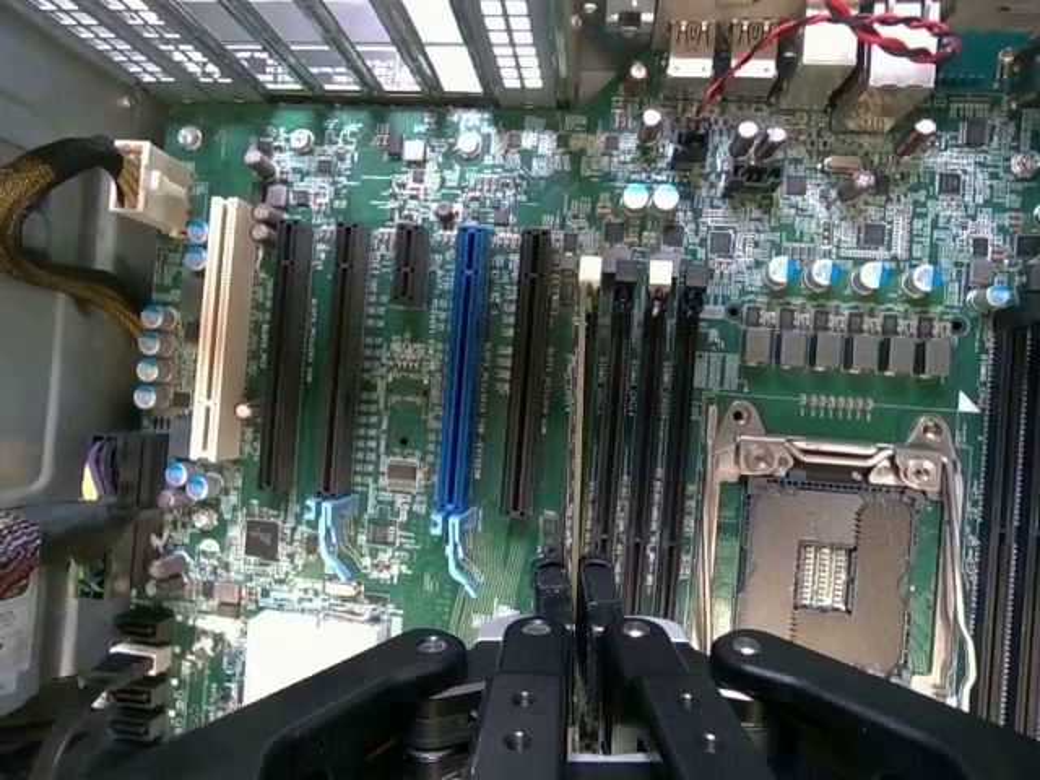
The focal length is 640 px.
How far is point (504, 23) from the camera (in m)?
0.162
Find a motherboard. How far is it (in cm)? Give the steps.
Pixel: (460, 342)
Opposite edges: (145, 408), (989, 378)
Span in pixels = √((989 − 145)² + (408 − 378)²) = 845 px
True span ≈ 26.9 cm
Depth = focal length × true span ÷ span in pixels = 640 × 26.9 ÷ 845 = 20.4 cm
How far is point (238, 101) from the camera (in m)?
0.220
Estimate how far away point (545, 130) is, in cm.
20.9
